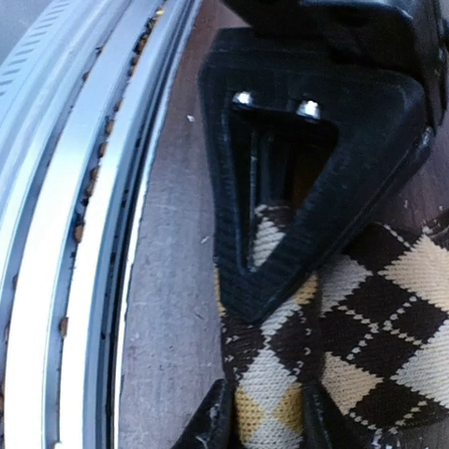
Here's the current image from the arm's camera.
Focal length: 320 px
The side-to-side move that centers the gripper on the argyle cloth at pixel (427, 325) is 2 inches right.
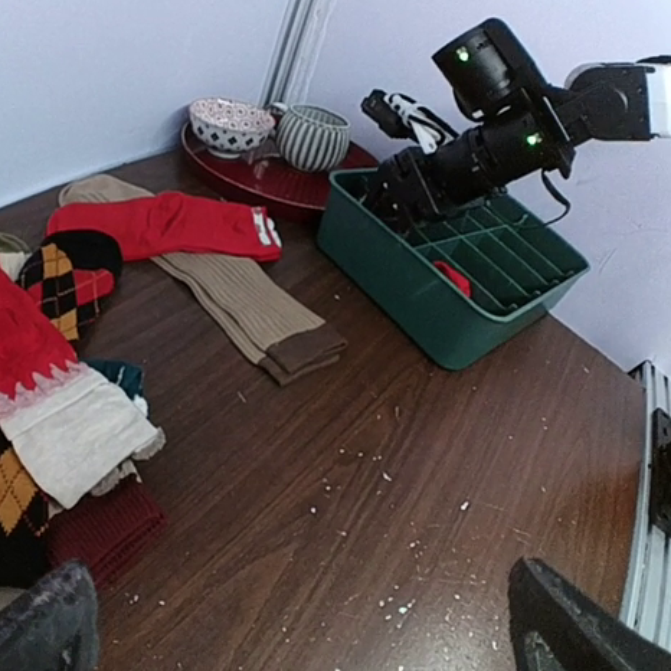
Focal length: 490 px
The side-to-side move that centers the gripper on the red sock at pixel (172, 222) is 5 inches left.
